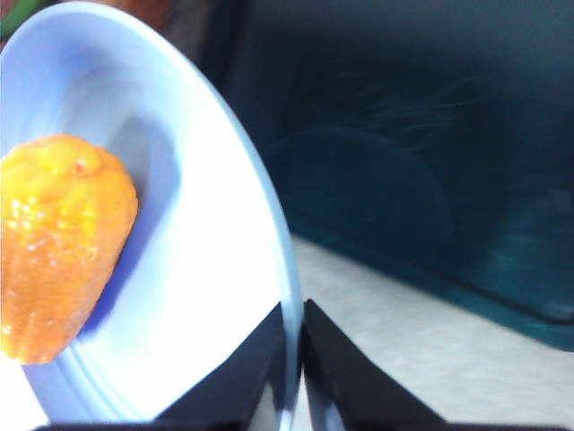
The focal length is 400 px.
which one is more distant the spot at 201,188 or the spot at 376,120
The spot at 376,120.
Is it the spot at 254,279 or the spot at 430,235 that's farther from the camera?
The spot at 430,235.
What is the distance between the camera and the spot at 237,399?
0.071 meters.
Please verify whether the lens is less than 0.06 meters from the corn at pixel 58,243. (yes/no)
No.
How far away does the spot at 376,21 sit from the point where this was shot?
0.222 meters.
How far does the camera sit from the spot at 8,242?
0.140 meters.
Distance from the corn at pixel 58,243 to the spot at 201,188?
0.053 meters.
